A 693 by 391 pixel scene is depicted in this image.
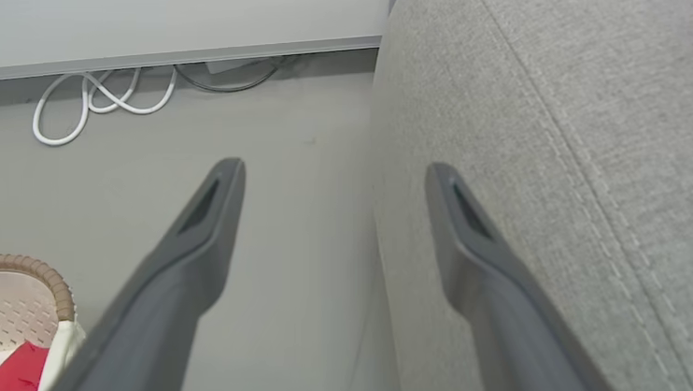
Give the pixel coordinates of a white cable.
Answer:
(103, 97)

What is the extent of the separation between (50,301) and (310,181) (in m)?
0.312

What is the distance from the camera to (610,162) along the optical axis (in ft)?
0.494

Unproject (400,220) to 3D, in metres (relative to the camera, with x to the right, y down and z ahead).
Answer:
(0.034, 0.015, 0.293)

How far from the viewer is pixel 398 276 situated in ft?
1.019

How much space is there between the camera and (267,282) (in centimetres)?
49.7

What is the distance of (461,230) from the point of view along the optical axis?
8.3cm

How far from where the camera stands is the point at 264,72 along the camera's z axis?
2.314ft

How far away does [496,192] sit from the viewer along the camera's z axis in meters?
0.180

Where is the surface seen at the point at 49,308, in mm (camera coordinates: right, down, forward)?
(-232, 88, 358)

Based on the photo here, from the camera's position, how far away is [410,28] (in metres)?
0.280

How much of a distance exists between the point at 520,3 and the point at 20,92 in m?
0.751

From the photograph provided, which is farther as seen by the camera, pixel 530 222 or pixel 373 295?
pixel 373 295

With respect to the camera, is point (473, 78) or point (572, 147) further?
point (473, 78)

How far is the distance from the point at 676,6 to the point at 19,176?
688 mm

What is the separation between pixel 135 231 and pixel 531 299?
53.4 centimetres

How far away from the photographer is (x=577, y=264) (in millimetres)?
144

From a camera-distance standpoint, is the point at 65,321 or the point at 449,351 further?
the point at 65,321
